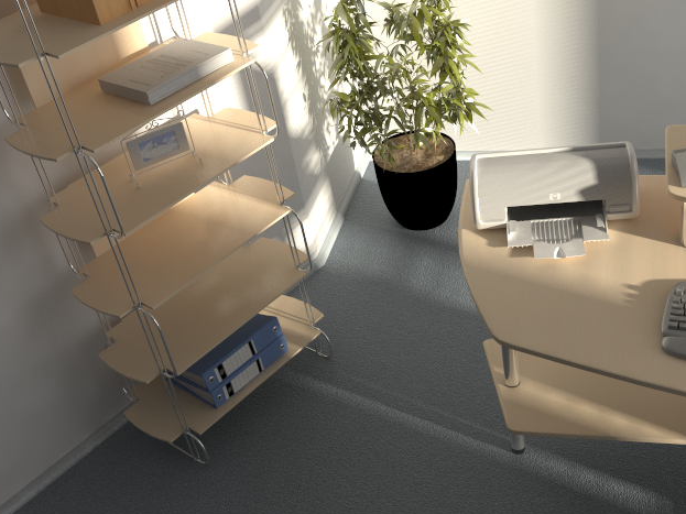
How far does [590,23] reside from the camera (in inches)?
151

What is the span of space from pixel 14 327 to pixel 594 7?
2.42m

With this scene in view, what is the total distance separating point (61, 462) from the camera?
3.17 m

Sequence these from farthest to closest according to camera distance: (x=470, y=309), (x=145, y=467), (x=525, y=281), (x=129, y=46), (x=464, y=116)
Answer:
(x=464, y=116) > (x=470, y=309) > (x=145, y=467) > (x=129, y=46) > (x=525, y=281)

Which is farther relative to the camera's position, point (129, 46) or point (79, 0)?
point (129, 46)

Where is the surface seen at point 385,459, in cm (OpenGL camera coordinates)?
(13, -62, -297)

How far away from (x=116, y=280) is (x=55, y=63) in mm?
619

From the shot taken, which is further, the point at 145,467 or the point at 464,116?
the point at 464,116

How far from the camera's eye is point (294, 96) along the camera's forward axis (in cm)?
359

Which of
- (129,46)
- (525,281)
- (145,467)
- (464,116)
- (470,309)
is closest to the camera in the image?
(525,281)

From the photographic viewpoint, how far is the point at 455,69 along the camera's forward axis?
11.7ft

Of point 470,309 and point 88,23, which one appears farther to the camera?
point 470,309

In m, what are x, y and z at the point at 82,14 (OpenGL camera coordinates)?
(-0.63, 0.58, -2.44)

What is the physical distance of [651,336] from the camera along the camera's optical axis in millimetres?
2144

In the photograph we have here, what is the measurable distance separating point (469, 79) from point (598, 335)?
7.01 feet

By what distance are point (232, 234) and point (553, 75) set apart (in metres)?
1.72

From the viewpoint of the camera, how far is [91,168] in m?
2.96

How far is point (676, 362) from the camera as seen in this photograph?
6.77 ft

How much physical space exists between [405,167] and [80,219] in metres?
1.45

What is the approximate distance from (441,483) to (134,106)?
1.37 m

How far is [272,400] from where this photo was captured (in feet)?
10.7

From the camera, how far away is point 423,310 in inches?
138

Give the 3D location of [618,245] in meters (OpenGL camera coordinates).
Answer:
(0.70, 0.03, -2.43)
